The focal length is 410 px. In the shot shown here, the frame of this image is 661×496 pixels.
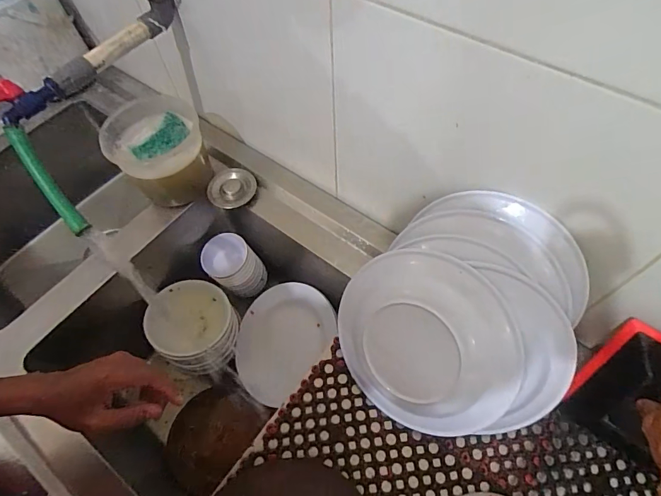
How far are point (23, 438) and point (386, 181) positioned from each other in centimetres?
60.6

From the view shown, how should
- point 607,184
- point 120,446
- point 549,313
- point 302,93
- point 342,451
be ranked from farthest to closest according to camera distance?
point 120,446
point 302,93
point 342,451
point 549,313
point 607,184

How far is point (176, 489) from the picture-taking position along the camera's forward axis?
0.689 metres

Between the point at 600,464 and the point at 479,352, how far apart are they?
23.8cm

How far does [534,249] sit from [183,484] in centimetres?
66.9

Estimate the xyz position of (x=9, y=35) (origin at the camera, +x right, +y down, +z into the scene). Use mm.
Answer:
(-573, -380, 727)

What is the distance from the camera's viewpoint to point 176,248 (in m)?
0.814

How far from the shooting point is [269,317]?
824 mm

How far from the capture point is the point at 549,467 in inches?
19.81

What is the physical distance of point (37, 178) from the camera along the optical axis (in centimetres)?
50.8

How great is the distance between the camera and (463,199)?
0.479 meters

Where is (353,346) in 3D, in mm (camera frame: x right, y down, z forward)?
(30, 129, 532)

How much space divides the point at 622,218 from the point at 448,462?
0.344 m

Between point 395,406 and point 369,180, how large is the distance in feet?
1.057

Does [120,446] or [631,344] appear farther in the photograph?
[120,446]

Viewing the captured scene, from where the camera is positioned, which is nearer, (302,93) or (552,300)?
(552,300)

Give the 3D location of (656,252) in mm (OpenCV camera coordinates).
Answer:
(316, 5, 395)

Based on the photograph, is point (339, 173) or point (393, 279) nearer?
point (393, 279)

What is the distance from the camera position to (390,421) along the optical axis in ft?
1.755

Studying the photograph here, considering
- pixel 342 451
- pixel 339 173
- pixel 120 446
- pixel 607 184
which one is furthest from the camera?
pixel 120 446

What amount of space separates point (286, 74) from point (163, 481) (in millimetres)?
697

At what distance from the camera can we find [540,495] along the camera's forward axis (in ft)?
1.599

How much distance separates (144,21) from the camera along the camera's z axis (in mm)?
575
